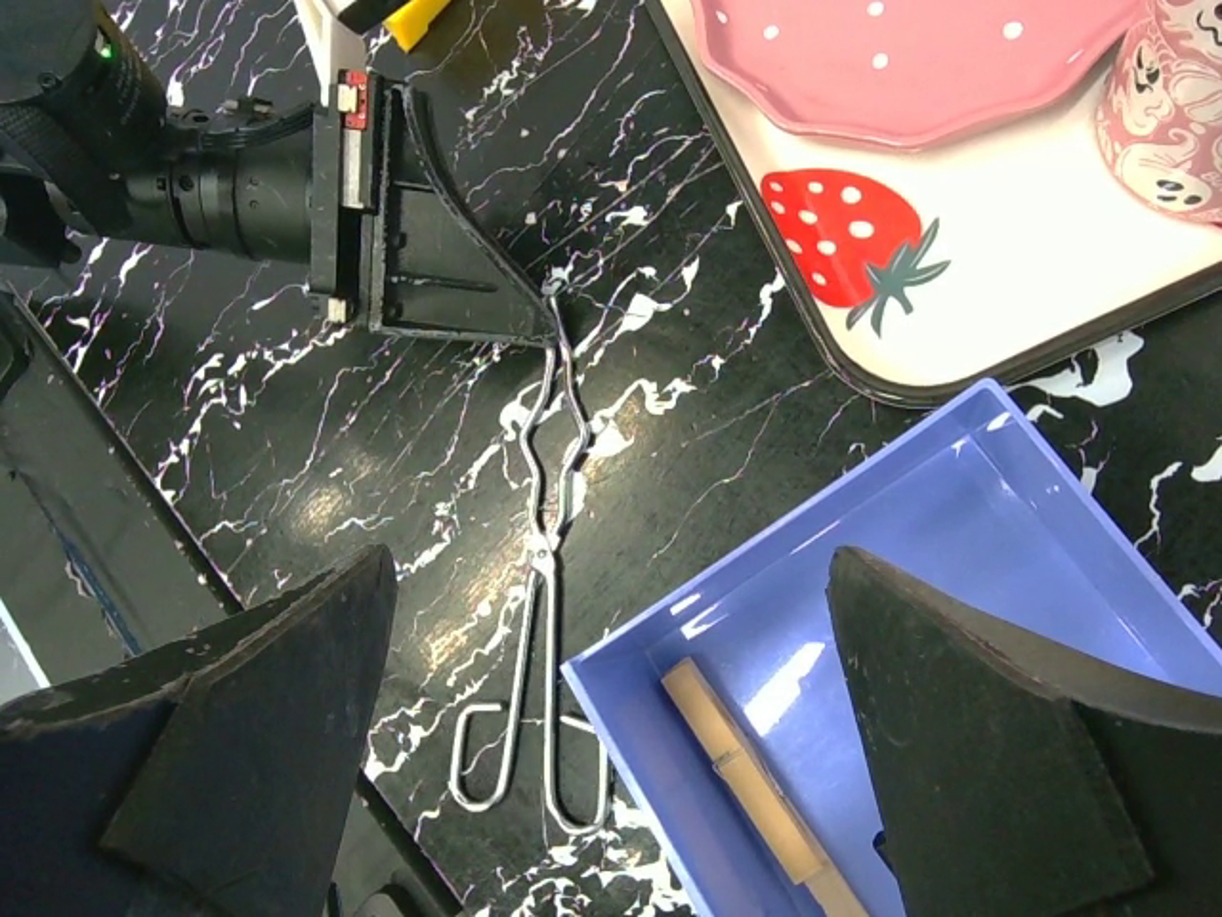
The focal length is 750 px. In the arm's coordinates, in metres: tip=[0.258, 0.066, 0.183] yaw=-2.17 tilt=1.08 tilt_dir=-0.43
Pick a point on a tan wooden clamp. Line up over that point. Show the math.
Tan wooden clamp: pixel (747, 765)
Where the gripper would land: (718, 581)
Offset right in the image: about 0.000 m
Offset up in the image: about -0.068 m
Image right, in the arm's axes = (cos(yaw), sin(yaw)) = (cos(-2.17), sin(-2.17)) = (-0.564, -0.826)
Image up, in the arm's axes = (-sin(yaw), cos(yaw)) = (0.826, -0.564)
Move = offset right * image right + offset up * image up = 0.000 * (-0.564, -0.826) + (-0.068) * (0.826, -0.564) = (-0.056, 0.038) m
Target = tip + move = (0.258, 0.066) + (-0.056, 0.038) = (0.202, 0.104) m
Length of the move = sqrt((-0.056)^2 + 0.038^2) = 0.068 m
Lined up already (within 0.02 m)? 0.068 >= 0.02, so no
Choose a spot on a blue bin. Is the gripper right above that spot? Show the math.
Blue bin: pixel (993, 497)
Where the gripper would land: (718, 581)
Offset right in the image: about 0.096 m
Offset up in the image: about 0.031 m
Image right, in the arm's axes = (cos(yaw), sin(yaw)) = (cos(-2.17), sin(-2.17)) = (-0.564, -0.826)
Image up, in the arm's axes = (-sin(yaw), cos(yaw)) = (0.826, -0.564)
Move = offset right * image right + offset up * image up = 0.096 * (-0.564, -0.826) + 0.031 * (0.826, -0.564) = (-0.029, -0.097) m
Target = tip + move = (0.258, 0.066) + (-0.029, -0.097) = (0.229, -0.031) m
Length of the move = sqrt((-0.029)^2 + (-0.097)^2) = 0.101 m
Lined up (within 0.02 m)? 0.101 >= 0.02, so no
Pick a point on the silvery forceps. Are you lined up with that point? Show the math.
Silvery forceps: pixel (541, 553)
Where the gripper would land: (718, 581)
Offset right in the image: about -0.094 m
Offset up in the image: about 0.017 m
Image right, in the arm's axes = (cos(yaw), sin(yaw)) = (cos(-2.17), sin(-2.17)) = (-0.564, -0.826)
Image up, in the arm's axes = (-sin(yaw), cos(yaw)) = (0.826, -0.564)
Move = offset right * image right + offset up * image up = -0.094 * (-0.564, -0.826) + 0.017 * (0.826, -0.564) = (0.067, 0.068) m
Target = tip + move = (0.258, 0.066) + (0.067, 0.068) = (0.325, 0.134) m
Length of the move = sqrt(0.067^2 + 0.068^2) = 0.095 m
Lined up (within 0.02 m)? 0.095 >= 0.02, so no
